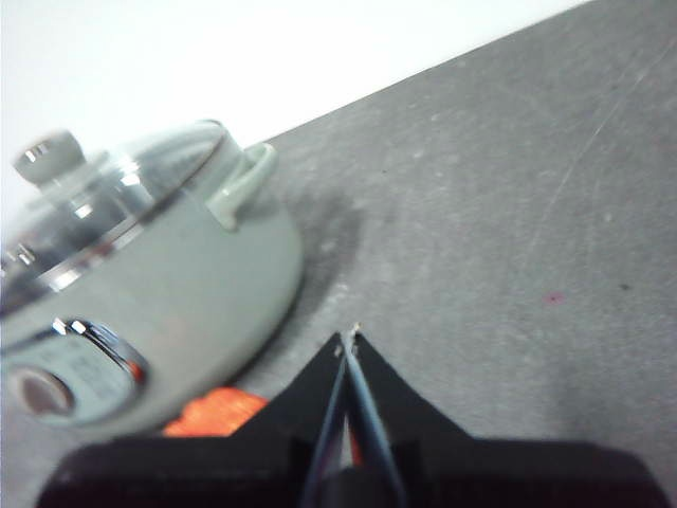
Is the pumpkin at <217, 412> sitting left or right of the fingertips? Tell me briefly. Answer: Left, judging by the image.
Depth reading at the pumpkin at <217, 412>? [centimeters] Tell me briefly. Answer: It's about 25.6 centimeters away.
To aim the TCP right at the pumpkin at <217, 412>, is that up or down in the image? Tell me briefly. Answer: Down, as the camera sees it.
distance left right from fingers to the pot at <158, 286>? [centimeters] Tell me briefly. Answer: Something like 11.3 centimeters left.
The pot at <158, 286> — how far ahead of the fingertips along the approach axis? [centimeters] Tell me briefly. Answer: 14.7 centimeters along the approach axis.
